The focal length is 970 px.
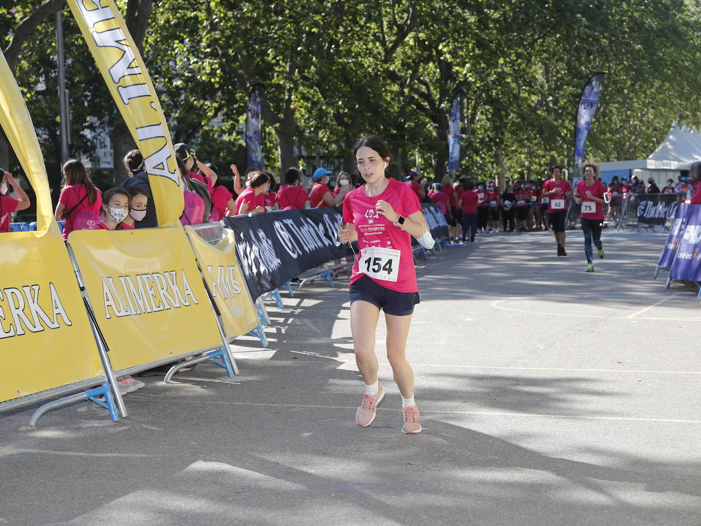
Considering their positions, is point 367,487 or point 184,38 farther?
point 184,38

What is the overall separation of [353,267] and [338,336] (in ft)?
13.6

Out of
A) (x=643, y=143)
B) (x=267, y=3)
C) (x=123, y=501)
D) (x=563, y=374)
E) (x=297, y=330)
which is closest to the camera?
(x=123, y=501)

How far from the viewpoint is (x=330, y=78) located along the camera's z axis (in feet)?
103

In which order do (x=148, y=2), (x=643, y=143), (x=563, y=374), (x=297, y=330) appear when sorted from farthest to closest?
1. (x=643, y=143)
2. (x=148, y=2)
3. (x=297, y=330)
4. (x=563, y=374)

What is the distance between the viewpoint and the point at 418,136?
37357mm

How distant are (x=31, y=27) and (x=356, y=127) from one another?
1623 centimetres

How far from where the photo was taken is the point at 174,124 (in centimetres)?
4384

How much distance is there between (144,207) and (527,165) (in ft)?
189

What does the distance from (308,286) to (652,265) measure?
7147mm

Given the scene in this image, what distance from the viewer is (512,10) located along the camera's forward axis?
3746 cm

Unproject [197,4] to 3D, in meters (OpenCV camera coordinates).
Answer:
(-4.77, -8.07, 30.49)

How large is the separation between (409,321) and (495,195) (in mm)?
31427

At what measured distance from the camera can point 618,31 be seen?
1745 inches

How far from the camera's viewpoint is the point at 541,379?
790 centimetres

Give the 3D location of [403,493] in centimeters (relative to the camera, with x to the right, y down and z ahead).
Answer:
(27, 116, 489)

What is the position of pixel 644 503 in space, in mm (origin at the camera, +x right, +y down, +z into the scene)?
(1416, 1157, 4681)

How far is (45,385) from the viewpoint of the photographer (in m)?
5.94

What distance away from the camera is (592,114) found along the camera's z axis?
103ft

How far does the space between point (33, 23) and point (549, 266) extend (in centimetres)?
1123

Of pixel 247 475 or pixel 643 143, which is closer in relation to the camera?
pixel 247 475

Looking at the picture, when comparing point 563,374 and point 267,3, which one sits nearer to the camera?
point 563,374

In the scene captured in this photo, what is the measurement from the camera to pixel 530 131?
4366 cm
